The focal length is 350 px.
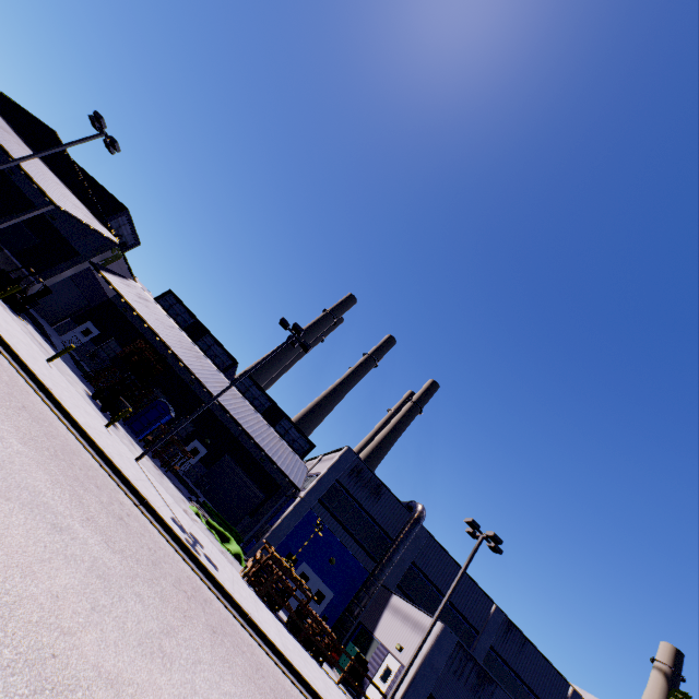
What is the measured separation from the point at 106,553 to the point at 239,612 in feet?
21.5

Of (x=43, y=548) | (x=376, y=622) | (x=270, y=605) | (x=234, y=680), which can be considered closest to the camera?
(x=43, y=548)

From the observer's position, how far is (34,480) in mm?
6418

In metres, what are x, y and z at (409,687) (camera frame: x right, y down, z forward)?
(2.67, 15.16, 15.67)

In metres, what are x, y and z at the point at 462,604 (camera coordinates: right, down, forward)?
(8.25, 18.61, 25.50)

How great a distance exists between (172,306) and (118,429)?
2011 centimetres

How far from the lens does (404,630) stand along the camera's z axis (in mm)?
19031

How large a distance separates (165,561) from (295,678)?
6.01 metres

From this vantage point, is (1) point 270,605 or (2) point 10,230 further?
(2) point 10,230

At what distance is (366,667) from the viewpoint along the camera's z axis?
18656mm

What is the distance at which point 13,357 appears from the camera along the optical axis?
11.7m

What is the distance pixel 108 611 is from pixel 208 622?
14.1 ft

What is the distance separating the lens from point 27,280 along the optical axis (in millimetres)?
23391

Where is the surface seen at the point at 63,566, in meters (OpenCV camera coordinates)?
(-4.16, 3.16, 5.09)

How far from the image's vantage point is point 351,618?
21.9 meters

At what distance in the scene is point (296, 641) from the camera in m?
15.1

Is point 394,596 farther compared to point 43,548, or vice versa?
point 394,596

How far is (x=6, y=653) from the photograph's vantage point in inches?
127

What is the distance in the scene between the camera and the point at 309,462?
38.8 meters

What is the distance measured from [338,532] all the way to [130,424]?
16.4 metres

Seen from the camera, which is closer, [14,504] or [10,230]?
[14,504]

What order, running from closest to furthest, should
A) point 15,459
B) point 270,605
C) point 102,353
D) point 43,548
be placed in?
point 43,548 → point 15,459 → point 270,605 → point 102,353

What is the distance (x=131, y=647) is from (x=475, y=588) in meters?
28.2
